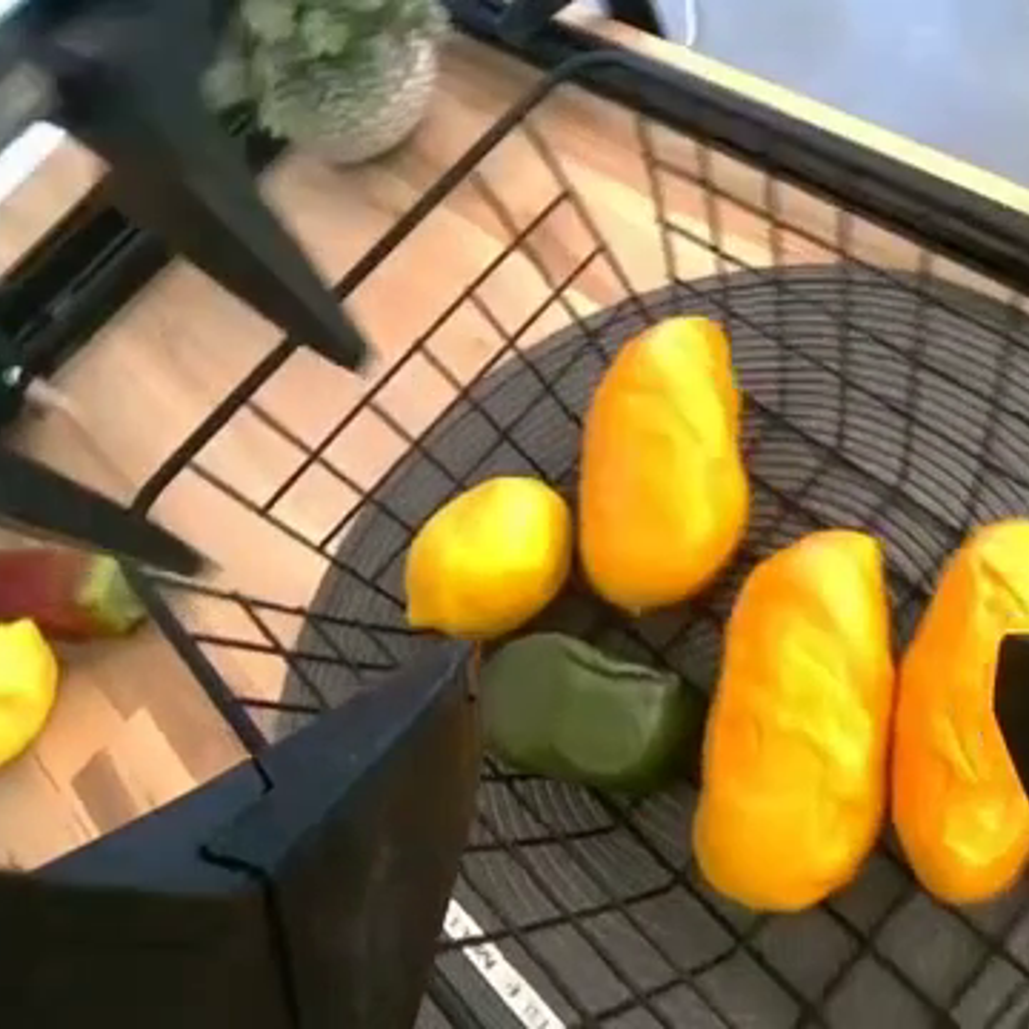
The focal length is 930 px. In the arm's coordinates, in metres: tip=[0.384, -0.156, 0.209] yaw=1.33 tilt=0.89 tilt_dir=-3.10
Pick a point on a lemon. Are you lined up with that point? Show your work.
Lemon: pixel (490, 553)
Spot straight below the gripper: (910, 880)
Error right in the image ≈ -0.129 m
Error up in the image ≈ 0.108 m
Image right, in the arm's axes = (cos(yaw), sin(yaw)) = (cos(1.33), sin(1.33)) = (0.238, 0.971)
Image up, in the arm's axes = (-sin(yaw), cos(yaw)) = (-0.971, 0.238)
Move = error right × image right + error up × image up = -0.129 × (0.238, 0.971) + 0.108 × (-0.971, 0.238) = (-0.136, -0.100) m
Goal = tip + move = (0.384, -0.156) + (-0.136, -0.100) = (0.248, -0.256) m
Length of the move = √((-0.136)² + (-0.100)²) = 0.169 m
Lined up (within 0.02 m)? 0.169 ≥ 0.02, so no
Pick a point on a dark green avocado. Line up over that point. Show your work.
Dark green avocado: pixel (581, 710)
Spot straight below the gripper: (910, 880)
Error right in the image ≈ -0.092 m
Error up in the image ≈ 0.048 m
Image right, in the arm's axes = (cos(yaw), sin(yaw)) = (cos(1.33), sin(1.33)) = (0.238, 0.971)
Image up, in the arm's axes = (-sin(yaw), cos(yaw)) = (-0.971, 0.238)
Move = error right × image right + error up × image up = -0.092 × (0.238, 0.971) + 0.048 × (-0.971, 0.238) = (-0.069, -0.078) m
Goal = tip + move = (0.384, -0.156) + (-0.069, -0.078) = (0.315, -0.234) m
Length of the move = √((-0.069)² + (-0.078)²) = 0.104 m
Lined up before the move (within 0.02 m)? 0.104 ≥ 0.02, so no
